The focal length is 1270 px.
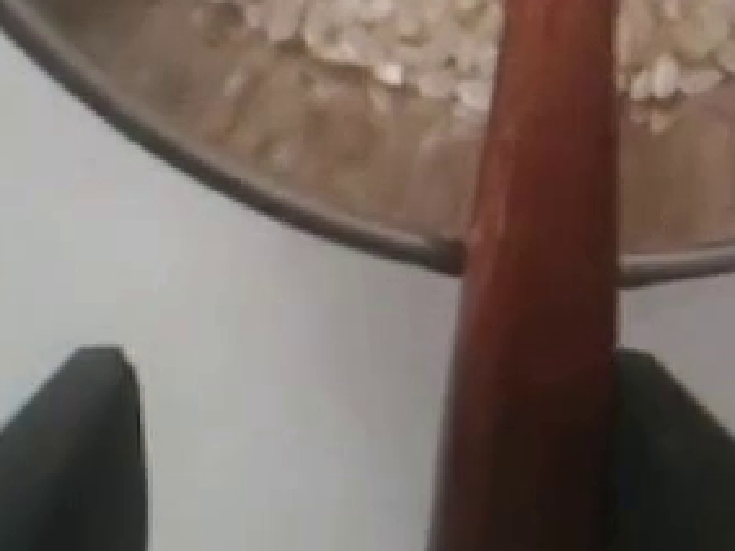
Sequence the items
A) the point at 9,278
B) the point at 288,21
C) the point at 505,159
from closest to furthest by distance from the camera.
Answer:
the point at 505,159
the point at 288,21
the point at 9,278

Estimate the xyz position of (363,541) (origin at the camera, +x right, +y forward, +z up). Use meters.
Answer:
(-0.001, 0.210, -0.043)

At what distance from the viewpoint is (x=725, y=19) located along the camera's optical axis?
13.0cm

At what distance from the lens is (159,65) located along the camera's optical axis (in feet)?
0.344

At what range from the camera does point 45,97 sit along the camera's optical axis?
0.569 feet

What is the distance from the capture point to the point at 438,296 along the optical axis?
7.73 inches

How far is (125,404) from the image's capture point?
0.123 meters

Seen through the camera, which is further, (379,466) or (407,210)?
(379,466)

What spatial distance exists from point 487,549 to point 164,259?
8.9cm

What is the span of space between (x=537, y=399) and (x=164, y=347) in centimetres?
9.5

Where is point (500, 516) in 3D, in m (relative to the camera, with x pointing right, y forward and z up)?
(0.011, 0.109, -0.020)

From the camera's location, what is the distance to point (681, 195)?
11.4 cm

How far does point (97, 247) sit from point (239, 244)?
0.067ft

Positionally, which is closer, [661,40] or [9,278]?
[661,40]

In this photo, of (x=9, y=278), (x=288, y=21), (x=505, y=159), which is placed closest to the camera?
(x=505, y=159)

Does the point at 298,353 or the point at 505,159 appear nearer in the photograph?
the point at 505,159

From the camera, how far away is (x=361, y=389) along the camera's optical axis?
200mm

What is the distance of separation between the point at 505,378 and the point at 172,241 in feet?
0.295

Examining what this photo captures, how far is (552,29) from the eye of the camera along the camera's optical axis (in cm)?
9.9

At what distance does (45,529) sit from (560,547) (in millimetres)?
43

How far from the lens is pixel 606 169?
10.2 cm

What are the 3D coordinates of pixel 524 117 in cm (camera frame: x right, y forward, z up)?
(1.2, 10.0, 1.3)

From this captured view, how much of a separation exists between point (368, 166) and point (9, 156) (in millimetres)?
81
